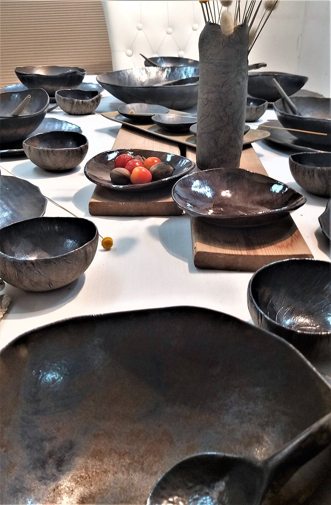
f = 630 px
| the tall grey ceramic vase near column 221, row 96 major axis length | 9.8 inches |
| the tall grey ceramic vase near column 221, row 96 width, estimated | 3.3 inches |
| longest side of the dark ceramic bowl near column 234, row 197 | 8.5 inches |
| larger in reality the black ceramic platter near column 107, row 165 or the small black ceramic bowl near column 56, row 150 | the black ceramic platter |
